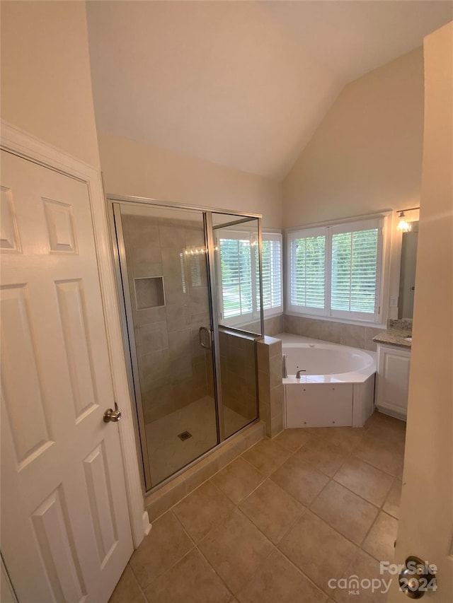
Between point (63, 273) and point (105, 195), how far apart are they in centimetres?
57

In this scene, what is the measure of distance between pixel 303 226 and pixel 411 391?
10.6 feet

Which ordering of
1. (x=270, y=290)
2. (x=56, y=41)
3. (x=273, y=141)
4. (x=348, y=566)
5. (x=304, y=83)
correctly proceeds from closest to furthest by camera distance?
1. (x=56, y=41)
2. (x=348, y=566)
3. (x=304, y=83)
4. (x=273, y=141)
5. (x=270, y=290)

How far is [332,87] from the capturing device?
260 centimetres

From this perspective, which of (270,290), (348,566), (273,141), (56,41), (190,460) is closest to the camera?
(56,41)

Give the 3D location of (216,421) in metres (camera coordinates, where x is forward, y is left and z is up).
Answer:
(2.24, 0.09, -1.11)

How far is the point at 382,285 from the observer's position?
9.24ft

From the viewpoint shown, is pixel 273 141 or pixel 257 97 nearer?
pixel 257 97

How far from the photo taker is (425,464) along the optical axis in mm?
517

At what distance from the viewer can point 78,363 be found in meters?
1.05

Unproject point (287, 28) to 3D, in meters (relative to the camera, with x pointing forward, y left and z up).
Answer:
(1.89, -0.47, 2.13)

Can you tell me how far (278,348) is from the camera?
90.2 inches

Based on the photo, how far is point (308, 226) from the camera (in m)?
3.36

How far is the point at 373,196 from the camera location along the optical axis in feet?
9.13

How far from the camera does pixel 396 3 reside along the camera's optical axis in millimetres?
1757

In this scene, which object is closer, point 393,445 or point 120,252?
point 120,252

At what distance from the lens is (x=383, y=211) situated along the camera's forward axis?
2.72 meters

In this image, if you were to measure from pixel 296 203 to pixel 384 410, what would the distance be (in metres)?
2.78

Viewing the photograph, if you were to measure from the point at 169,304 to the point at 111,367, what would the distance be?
55.9 inches

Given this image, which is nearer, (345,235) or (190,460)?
(190,460)

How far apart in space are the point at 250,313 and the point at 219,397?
1.00 metres

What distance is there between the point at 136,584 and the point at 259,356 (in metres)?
1.63

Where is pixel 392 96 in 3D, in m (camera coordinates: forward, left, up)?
(2.44, -1.67, 2.07)
